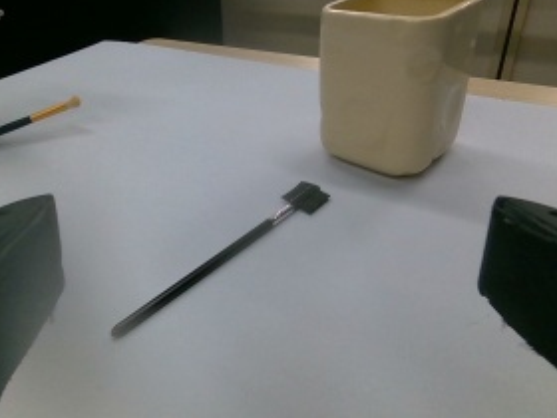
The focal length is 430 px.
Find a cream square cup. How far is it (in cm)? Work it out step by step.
Location: (392, 78)
Endpoints: (321, 76), (466, 85)
Size in pixels = √((466 - 321)² + (85 - 76)²) = 145 px
Real size ≈ 9.6 cm
Distance = focal length · real size / size in pixels = 430 · 9.6 / 145 = 28.5 cm
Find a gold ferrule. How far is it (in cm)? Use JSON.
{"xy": [50, 112], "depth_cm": 43.3}
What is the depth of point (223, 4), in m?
1.811
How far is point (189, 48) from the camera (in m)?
0.704
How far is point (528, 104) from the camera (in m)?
0.381
